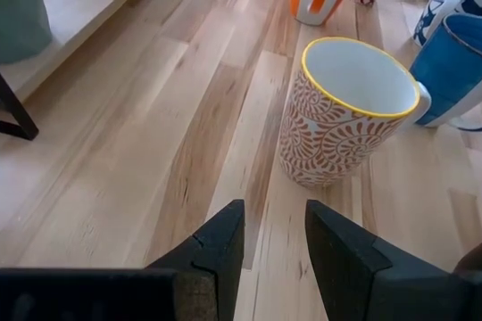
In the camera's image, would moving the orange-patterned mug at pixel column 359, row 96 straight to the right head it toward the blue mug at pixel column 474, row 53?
Yes
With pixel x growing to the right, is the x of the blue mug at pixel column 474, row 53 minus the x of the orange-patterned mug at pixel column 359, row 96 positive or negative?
Positive
